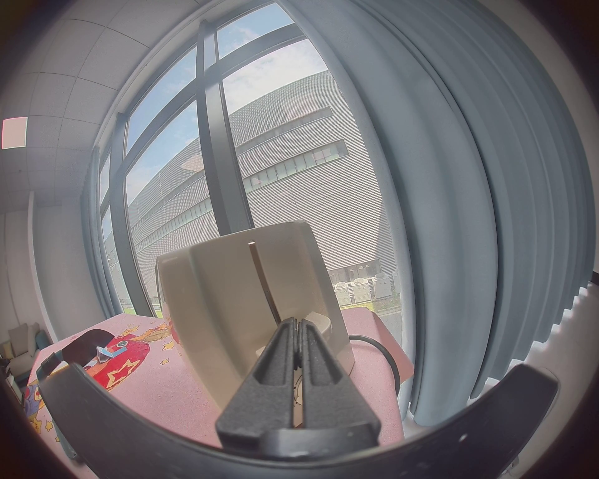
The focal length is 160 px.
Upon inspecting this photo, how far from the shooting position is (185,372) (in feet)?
0.502

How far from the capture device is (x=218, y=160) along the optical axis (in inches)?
21.53

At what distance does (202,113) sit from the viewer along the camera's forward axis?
53.6 centimetres

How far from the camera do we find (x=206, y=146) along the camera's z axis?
0.532 meters

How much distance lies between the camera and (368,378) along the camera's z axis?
108mm

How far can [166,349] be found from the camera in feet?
0.689

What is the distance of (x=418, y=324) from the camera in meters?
0.358

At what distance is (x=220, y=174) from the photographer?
0.545 m
